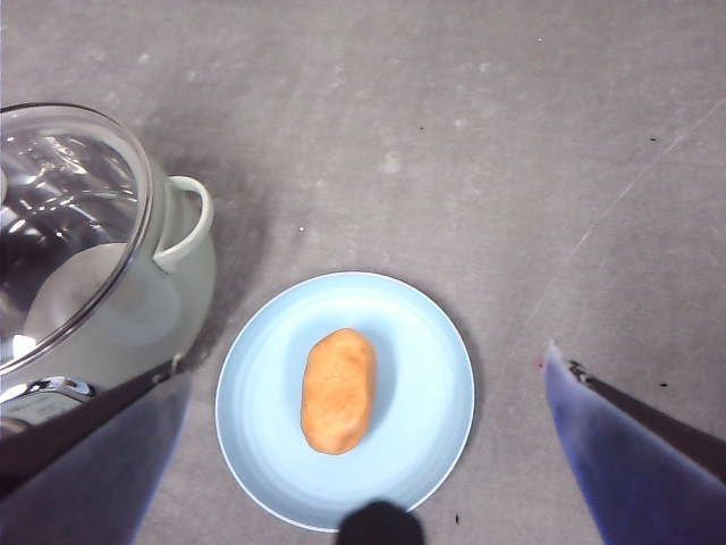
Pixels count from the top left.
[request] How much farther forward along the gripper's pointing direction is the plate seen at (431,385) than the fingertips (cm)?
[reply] 23.2
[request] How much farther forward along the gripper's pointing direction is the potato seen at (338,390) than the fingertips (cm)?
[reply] 18.9
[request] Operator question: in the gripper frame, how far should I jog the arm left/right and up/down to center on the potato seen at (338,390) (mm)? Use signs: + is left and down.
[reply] +23, +135
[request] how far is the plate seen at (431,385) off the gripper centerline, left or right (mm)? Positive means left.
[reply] -48
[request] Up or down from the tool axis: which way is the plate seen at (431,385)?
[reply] down
